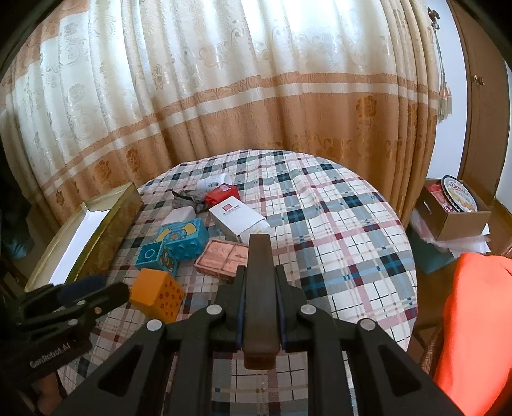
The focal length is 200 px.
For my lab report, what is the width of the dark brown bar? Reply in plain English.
Probably around 1.4 cm.
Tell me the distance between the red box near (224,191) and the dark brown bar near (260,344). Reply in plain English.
They're about 23.7 cm apart.
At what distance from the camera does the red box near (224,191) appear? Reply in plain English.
That's 27.9 cm.
